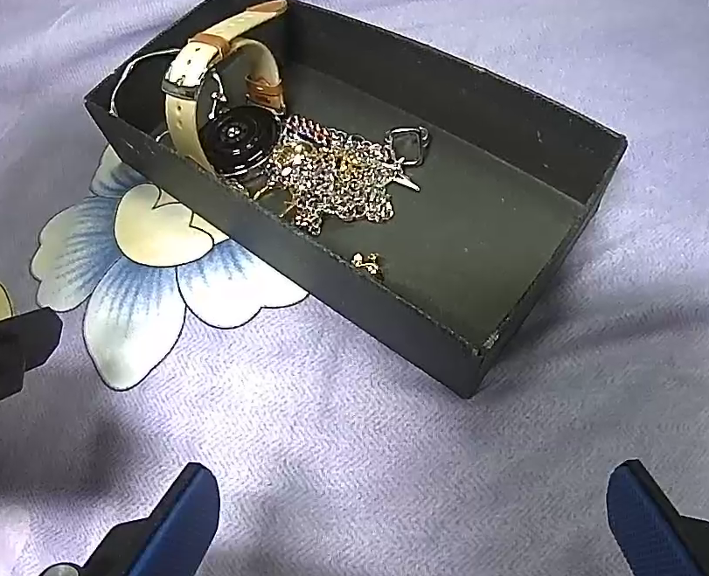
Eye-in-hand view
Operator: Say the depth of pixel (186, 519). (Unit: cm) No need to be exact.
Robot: It's about 9 cm away.
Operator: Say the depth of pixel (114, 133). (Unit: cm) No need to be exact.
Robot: It's about 21 cm away.
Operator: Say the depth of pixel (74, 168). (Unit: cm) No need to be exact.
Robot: It's about 24 cm away.
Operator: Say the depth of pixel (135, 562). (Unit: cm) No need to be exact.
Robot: It's about 7 cm away.
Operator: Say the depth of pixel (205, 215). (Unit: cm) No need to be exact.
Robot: It's about 21 cm away.
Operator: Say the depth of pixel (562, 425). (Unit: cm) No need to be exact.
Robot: It's about 16 cm away.
